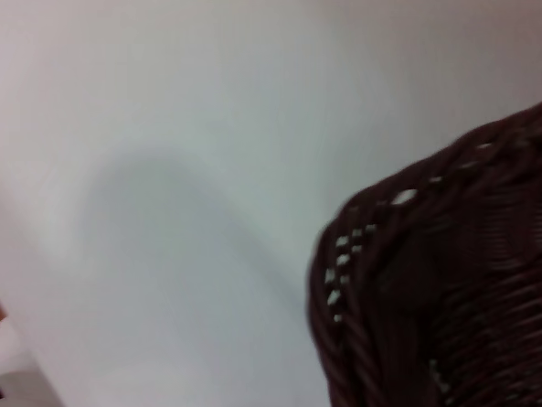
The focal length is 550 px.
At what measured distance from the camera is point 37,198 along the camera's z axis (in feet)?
0.946

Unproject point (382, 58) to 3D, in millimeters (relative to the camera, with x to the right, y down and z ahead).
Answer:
(53, -68, 263)

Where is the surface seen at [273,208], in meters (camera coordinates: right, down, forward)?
(0.001, 0.003, 0.267)

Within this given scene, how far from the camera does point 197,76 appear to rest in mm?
279

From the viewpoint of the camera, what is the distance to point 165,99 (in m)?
0.281

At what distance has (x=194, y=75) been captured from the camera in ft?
0.917

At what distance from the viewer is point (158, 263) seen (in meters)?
0.275

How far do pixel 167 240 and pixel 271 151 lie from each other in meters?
0.068

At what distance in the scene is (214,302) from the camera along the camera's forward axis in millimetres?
270

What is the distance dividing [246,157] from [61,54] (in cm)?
11.2

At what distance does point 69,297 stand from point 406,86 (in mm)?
195

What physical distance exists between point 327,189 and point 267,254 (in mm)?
43

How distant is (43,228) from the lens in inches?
11.32

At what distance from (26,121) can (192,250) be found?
11.1cm

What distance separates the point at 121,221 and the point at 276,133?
0.090m

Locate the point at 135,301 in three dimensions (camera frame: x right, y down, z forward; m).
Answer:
(-0.067, 0.049, 0.276)

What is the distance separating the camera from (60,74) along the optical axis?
0.951 feet

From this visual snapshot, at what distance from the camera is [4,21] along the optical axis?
0.976ft
